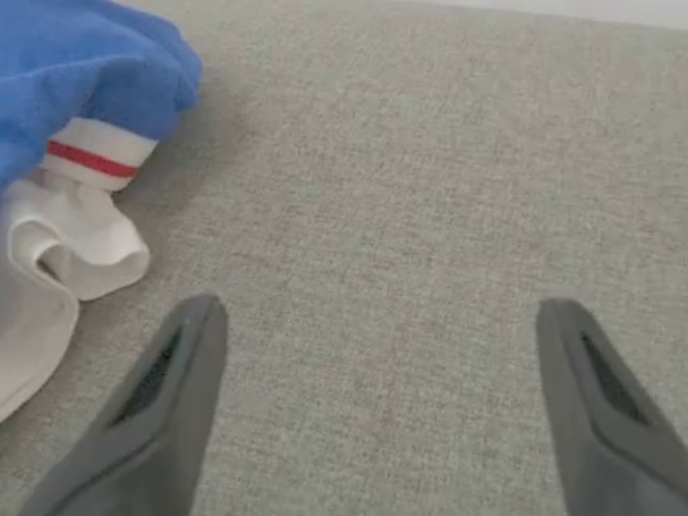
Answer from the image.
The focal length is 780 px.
Need depth of pixel <253, 21> from the camera. Don't use digits.
fifteen inches
distance camera pixel <606, 480>
Don't use digits.
three inches
Compare the depth of pixel <207, 358> and pixel <299, 469>. Which is farther?
pixel <299, 469>
Checking: how far is pixel <207, 358> from pixel <220, 467>? Don't use digits.
four inches
Quick one: pixel <220, 467> nearer the lens than pixel <37, 185>? (Y/N)
Y
Give me the range from the camera to pixel <494, 358>. Don't use digits.
eight inches
